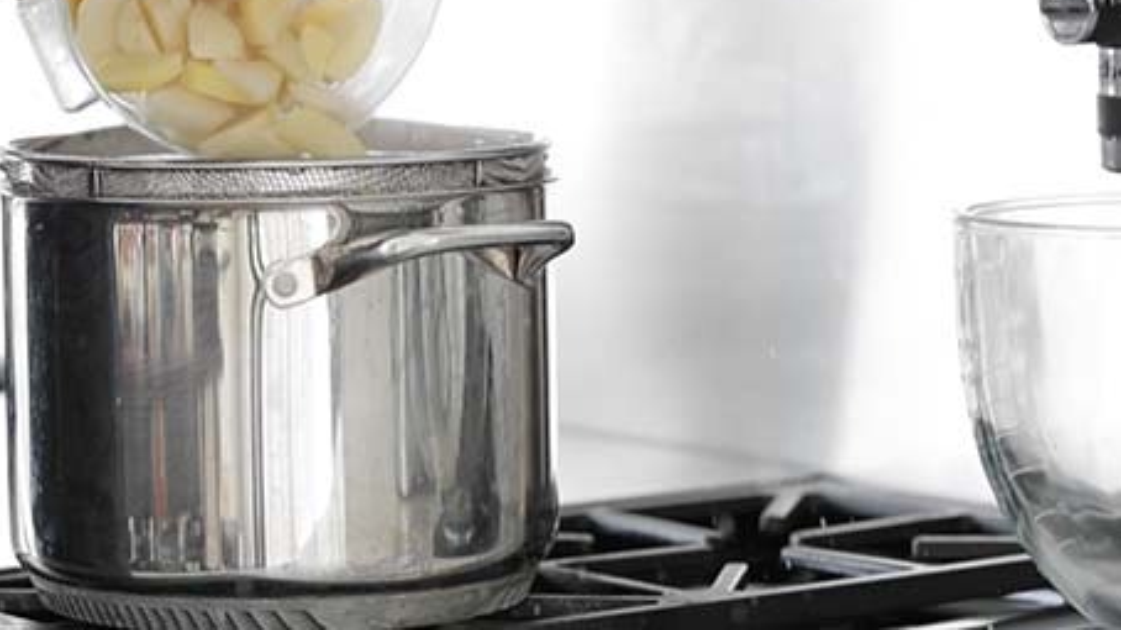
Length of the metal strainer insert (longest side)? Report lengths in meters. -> 0.24 meters
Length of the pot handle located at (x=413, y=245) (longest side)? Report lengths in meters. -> 0.14 meters
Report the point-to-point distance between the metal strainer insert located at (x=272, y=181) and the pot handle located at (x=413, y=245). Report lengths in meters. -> 0.07 meters
